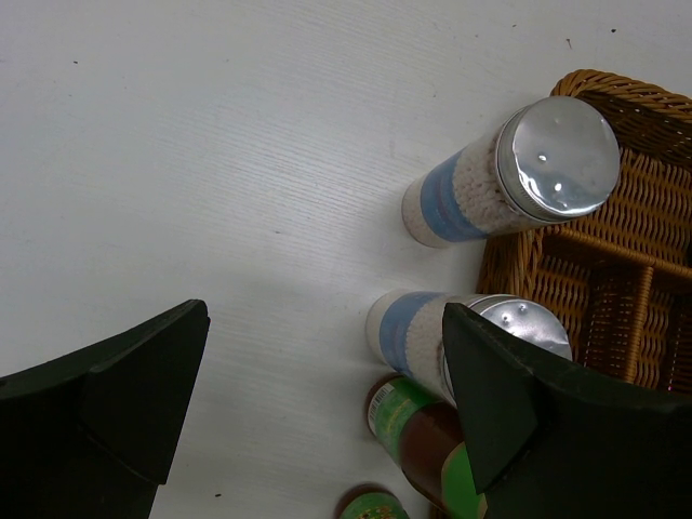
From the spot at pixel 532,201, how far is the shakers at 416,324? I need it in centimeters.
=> 8.5 centimeters
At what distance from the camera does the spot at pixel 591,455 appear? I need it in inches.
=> 2.4 inches
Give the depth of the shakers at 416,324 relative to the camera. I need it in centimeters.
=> 22.8 centimeters
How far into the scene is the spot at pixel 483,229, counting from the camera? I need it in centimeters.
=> 24.4 centimeters
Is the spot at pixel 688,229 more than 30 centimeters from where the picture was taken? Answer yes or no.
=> yes
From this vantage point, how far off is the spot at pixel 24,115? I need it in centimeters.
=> 28.6 centimeters
